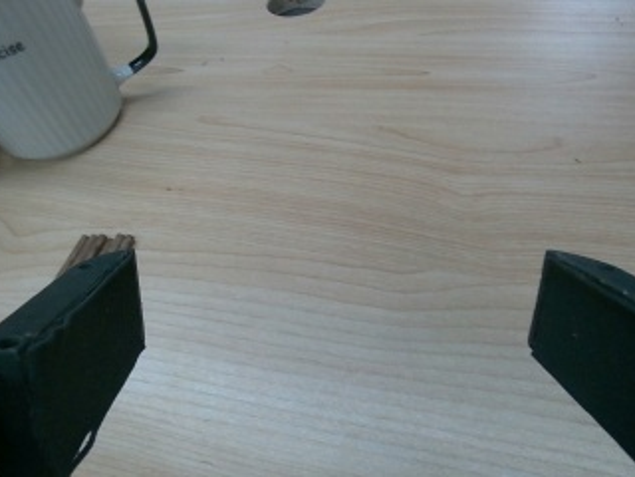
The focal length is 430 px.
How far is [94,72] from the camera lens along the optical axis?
25.3 centimetres

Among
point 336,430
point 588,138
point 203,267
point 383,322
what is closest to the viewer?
point 336,430

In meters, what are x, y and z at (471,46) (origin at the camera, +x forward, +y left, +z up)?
(0.298, -0.104, 0.131)

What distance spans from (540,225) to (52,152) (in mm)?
278

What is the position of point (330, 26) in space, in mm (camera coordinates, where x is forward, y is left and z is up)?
(331, -10, 163)

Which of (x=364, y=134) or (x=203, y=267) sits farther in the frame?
(x=364, y=134)

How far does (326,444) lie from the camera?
0.521ft

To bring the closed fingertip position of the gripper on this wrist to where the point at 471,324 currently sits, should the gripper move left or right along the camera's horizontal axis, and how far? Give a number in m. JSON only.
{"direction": "right", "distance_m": 0.060}

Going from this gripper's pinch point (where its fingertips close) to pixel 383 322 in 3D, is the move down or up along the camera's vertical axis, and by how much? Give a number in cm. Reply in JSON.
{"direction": "down", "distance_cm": 2.9}

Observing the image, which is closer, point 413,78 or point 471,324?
point 471,324

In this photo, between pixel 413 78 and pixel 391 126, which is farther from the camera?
pixel 413 78

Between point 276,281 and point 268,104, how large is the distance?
0.441 ft

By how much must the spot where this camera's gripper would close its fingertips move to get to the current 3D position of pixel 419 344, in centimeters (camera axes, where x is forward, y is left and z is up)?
(6.5, -3.8, -3.7)

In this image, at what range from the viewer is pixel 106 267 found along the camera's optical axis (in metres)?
0.08

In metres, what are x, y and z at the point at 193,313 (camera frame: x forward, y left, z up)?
(0.195, 0.057, -0.034)

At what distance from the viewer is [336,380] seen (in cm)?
17.2

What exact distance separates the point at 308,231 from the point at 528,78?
0.17 m

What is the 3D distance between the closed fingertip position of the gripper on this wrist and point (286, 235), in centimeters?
10.5

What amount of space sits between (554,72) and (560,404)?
20.7 centimetres

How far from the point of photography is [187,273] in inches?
8.17

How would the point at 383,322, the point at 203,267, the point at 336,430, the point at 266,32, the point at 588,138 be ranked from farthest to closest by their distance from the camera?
1. the point at 266,32
2. the point at 588,138
3. the point at 203,267
4. the point at 383,322
5. the point at 336,430

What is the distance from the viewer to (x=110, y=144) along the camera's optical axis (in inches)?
10.70

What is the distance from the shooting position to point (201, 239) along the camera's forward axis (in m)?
0.22

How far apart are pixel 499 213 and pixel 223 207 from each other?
0.14 meters

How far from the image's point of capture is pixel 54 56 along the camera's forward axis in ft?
0.74

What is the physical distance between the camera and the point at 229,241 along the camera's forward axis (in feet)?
0.71

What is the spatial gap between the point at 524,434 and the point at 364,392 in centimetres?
5.8
